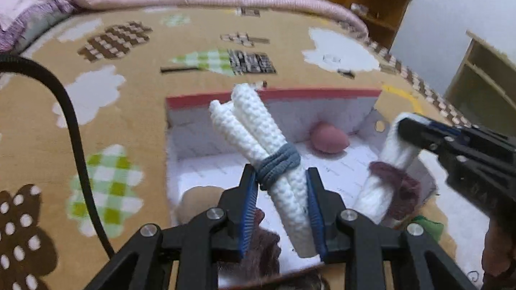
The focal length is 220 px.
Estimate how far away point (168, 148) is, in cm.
19.2
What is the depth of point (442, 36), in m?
1.28
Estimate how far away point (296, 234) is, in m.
0.10
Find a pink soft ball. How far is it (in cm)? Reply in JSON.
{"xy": [330, 138], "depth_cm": 27.5}
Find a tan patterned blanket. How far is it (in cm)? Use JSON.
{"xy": [108, 86], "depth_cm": 31.2}
